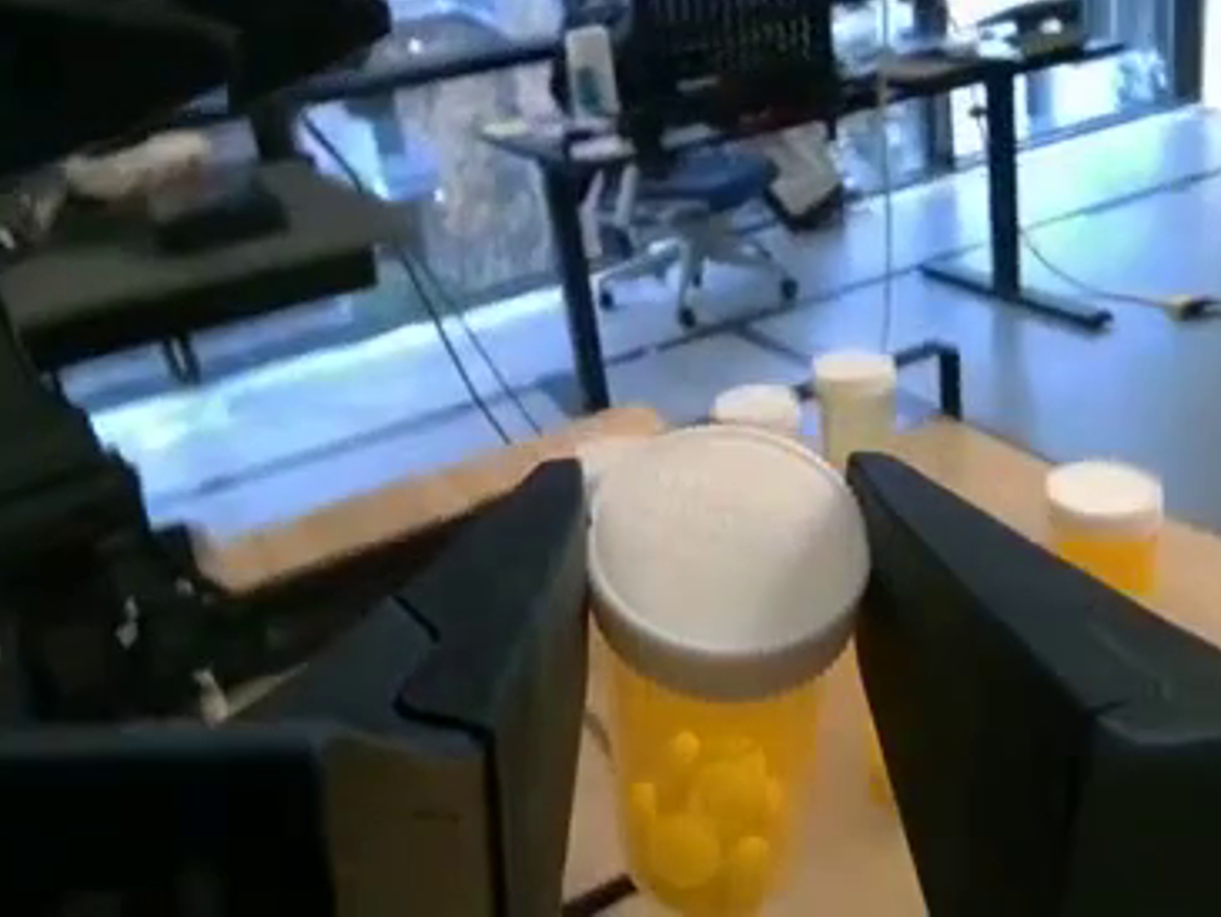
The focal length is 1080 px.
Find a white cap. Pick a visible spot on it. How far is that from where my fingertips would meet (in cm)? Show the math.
Where the fingertips would meet: at (728, 499), depth: about 10.9 cm
White cap: at (724, 537), depth: about 9.6 cm
Ahead = object depth - fingertip depth = 9.6 - 10.9 = -1.3 cm
Right of the fingertips: about -0.2 cm
Down from the fingertips: about 0.1 cm
Total distance = sqrt(ahead^2 + right^2 + down^2) = sqrt((-1.3)^2 + (-0.2)^2 + 0.1^2) = 1.3 cm
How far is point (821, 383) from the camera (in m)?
0.350
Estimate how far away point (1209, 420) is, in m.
2.407
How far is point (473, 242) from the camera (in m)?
3.892
